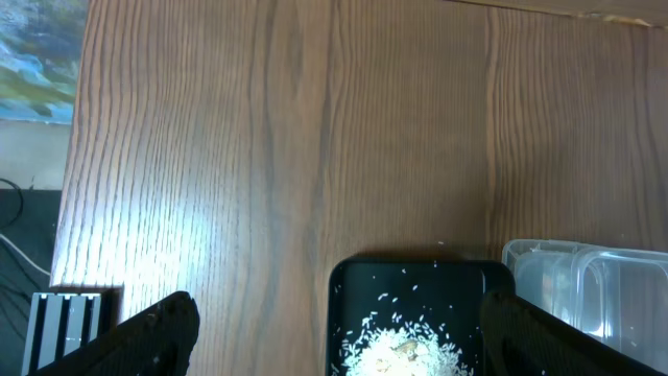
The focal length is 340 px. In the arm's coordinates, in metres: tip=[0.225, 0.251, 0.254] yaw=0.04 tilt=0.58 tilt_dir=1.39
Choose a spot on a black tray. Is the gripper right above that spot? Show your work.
Black tray: at (453, 282)
Going straight down, the gripper lands at: (299, 248)
Error right in the image ≈ 0.169 m
Error up in the image ≈ -0.037 m
Image right, in the arm's axes = (cos(yaw), sin(yaw)) = (cos(0.04), sin(0.04)) = (0.999, 0.040)
Image up, in the arm's axes = (-sin(yaw), cos(yaw)) = (-0.040, 0.999)
Move = error right × image right + error up × image up = 0.169 × (0.999, 0.040) + (-0.037) × (-0.040, 0.999) = (0.170, -0.030) m
New position = tip + move = (0.225, 0.251) + (0.170, -0.030) = (0.395, 0.221) m
Distance to move = √(0.170² + (-0.030)²) = 0.173 m
Lined up (within 0.02 m)? 0.173 ≥ 0.02, so no
